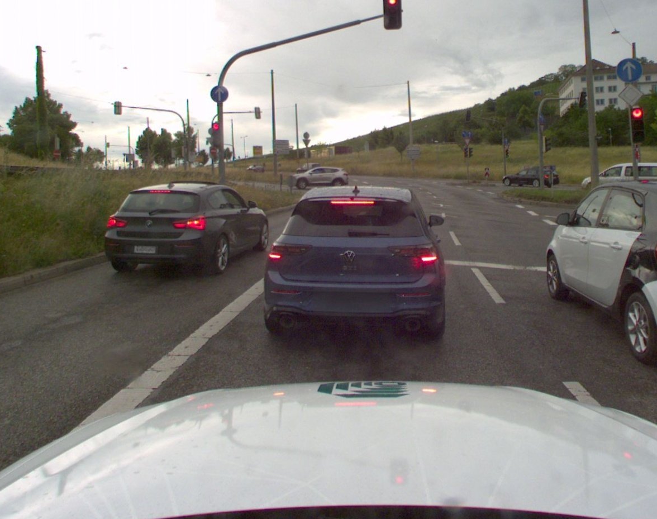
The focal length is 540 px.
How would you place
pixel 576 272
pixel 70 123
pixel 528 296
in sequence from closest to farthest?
pixel 576 272
pixel 528 296
pixel 70 123

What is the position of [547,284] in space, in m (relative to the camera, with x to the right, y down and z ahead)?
(2.96, 0.31, 7.27)

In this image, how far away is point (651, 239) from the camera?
438cm

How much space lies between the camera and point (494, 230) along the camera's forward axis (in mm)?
15240

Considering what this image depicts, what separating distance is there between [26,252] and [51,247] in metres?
0.51

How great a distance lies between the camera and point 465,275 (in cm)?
854

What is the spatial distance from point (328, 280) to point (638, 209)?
285 cm

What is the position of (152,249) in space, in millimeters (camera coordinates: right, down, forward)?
(-2577, -182, 8250)

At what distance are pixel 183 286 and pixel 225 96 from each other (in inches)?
449

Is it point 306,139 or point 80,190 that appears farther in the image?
point 306,139

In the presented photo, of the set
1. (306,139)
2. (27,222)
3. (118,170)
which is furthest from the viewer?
(306,139)

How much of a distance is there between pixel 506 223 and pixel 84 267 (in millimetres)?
12546

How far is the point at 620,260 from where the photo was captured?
488 cm

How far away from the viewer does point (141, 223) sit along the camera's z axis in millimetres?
8271

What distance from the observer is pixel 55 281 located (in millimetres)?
8324

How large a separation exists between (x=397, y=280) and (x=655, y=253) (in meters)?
2.14

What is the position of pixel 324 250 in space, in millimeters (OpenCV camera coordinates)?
(-23, -94, 4899)

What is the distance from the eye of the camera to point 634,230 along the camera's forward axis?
4.76 m

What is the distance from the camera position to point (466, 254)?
1081cm

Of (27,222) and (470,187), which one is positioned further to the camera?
(470,187)

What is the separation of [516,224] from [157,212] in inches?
471

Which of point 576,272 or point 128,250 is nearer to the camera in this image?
point 576,272

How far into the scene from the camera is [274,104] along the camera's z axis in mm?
57458
